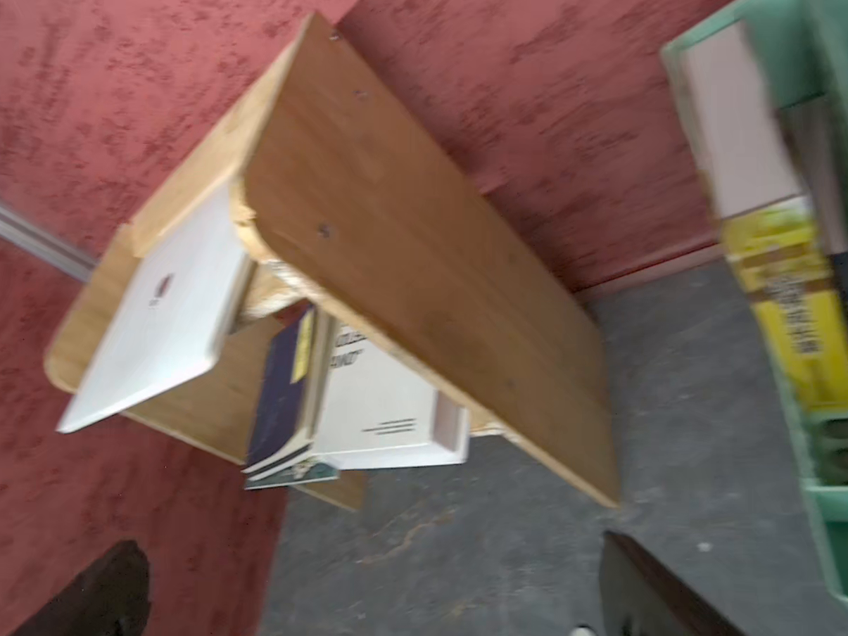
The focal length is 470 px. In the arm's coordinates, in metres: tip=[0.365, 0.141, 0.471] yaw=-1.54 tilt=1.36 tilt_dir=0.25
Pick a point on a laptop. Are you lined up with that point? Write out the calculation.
Laptop: at (165, 338)
Spot straight below the gripper: below the image
Offset right in the image ≈ -0.230 m
Offset up in the image ≈ 0.205 m
Image right, in the arm's axes = (cos(yaw), sin(yaw)) = (cos(-1.54), sin(-1.54)) = (0.031, -1.000)
Image up, in the arm's axes = (-sin(yaw), cos(yaw)) = (1.000, 0.031)
Move = offset right × image right + offset up × image up = -0.230 × (0.031, -1.000) + 0.205 × (1.000, 0.031) = (0.198, 0.236) m
Goal = tip + move = (0.365, 0.141) + (0.198, 0.236) = (0.563, 0.377) m
Distance to move = √(0.198² + 0.236²) = 0.308 m
Lined up (within 0.02 m)? 0.308 ≥ 0.02, so no
